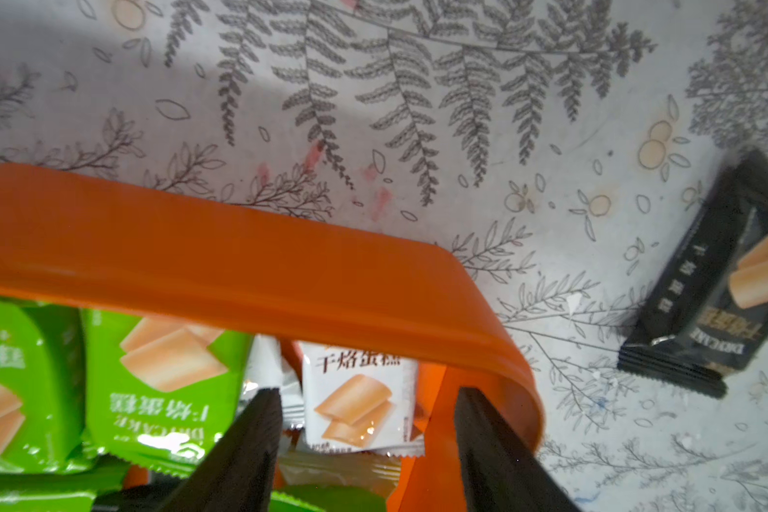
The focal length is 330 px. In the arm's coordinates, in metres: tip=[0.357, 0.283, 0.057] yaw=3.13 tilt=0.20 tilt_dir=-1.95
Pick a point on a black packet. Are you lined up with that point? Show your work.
Black packet: pixel (739, 268)
Spot straight below the gripper: (365, 347)
Error right in the picture ~ 0.139 m
Error up in the picture ~ 0.026 m
Picture right, in the arm's axes = (cos(yaw), sin(yaw)) = (cos(3.13), sin(3.13)) = (-1.000, 0.012)
Picture up, in the arm's axes = (-sin(yaw), cos(yaw)) = (-0.012, -1.000)
Move = error right * picture right + error up * picture up = 0.139 * (-1.000, 0.012) + 0.026 * (-0.012, -1.000) = (-0.139, -0.024) m
New position = tip + move = (0.357, 0.283) + (-0.139, -0.024) = (0.218, 0.259) m
Distance to move = sqrt((-0.139)**2 + (-0.024)**2) = 0.141 m
Lined up (within 0.02 m)? 0.141 >= 0.02, so no
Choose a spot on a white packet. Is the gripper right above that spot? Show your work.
White packet: pixel (358, 384)
Spot straight below the gripper: (365, 347)
Error right in the picture ~ -0.003 m
Error up in the picture ~ -0.015 m
Picture right, in the arm's axes = (cos(yaw), sin(yaw)) = (cos(3.13), sin(3.13)) = (-1.000, 0.012)
Picture up, in the arm's axes = (-sin(yaw), cos(yaw)) = (-0.012, -1.000)
Move = error right * picture right + error up * picture up = -0.003 * (-1.000, 0.012) + (-0.015) * (-0.012, -1.000) = (0.003, 0.015) m
New position = tip + move = (0.357, 0.283) + (0.003, 0.015) = (0.360, 0.298) m
Distance to move = sqrt(0.003**2 + 0.015**2) = 0.015 m
Lined up (within 0.02 m)? 0.015 < 0.02, so yes
